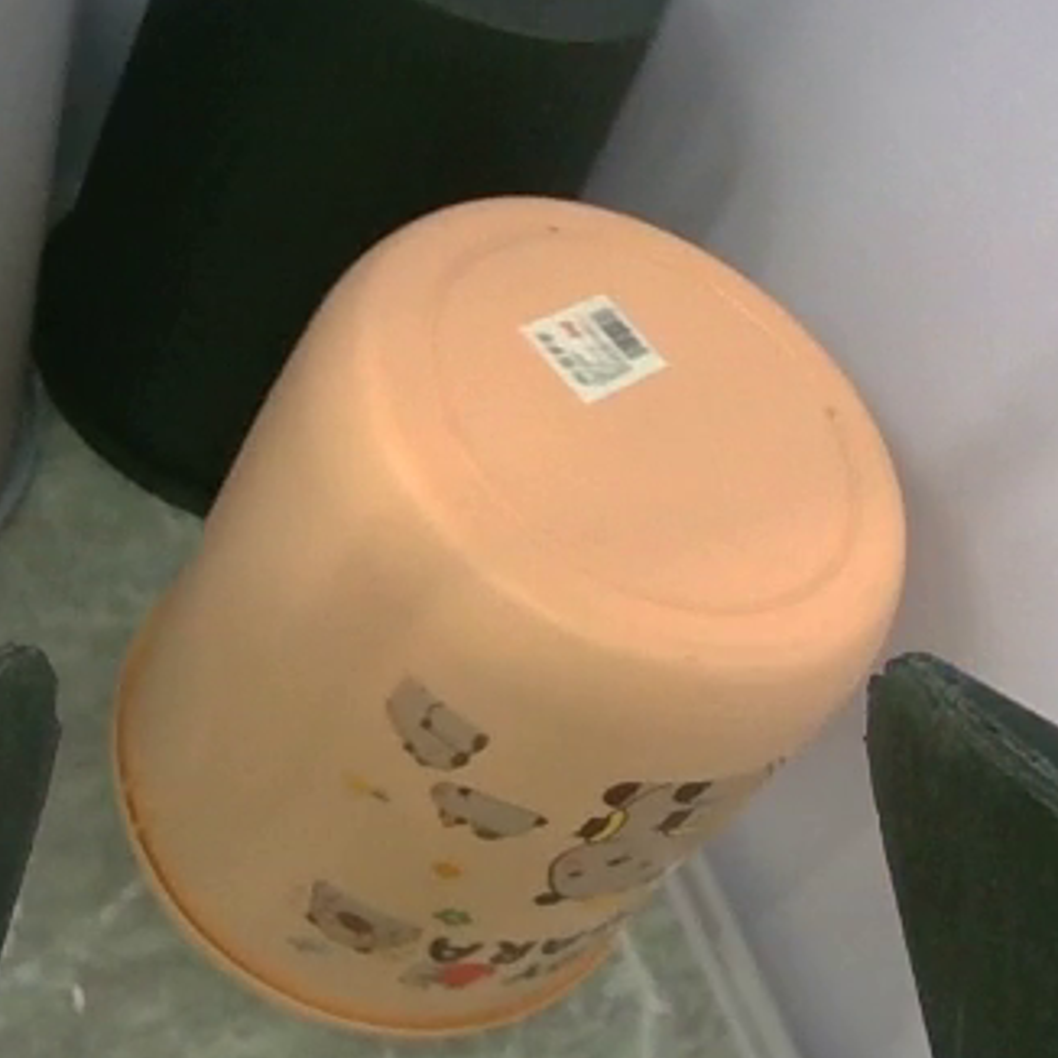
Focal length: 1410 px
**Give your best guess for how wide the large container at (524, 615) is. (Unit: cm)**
19.2 cm

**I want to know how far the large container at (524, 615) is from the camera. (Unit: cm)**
37.6 cm

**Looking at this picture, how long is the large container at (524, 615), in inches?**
12.3 in

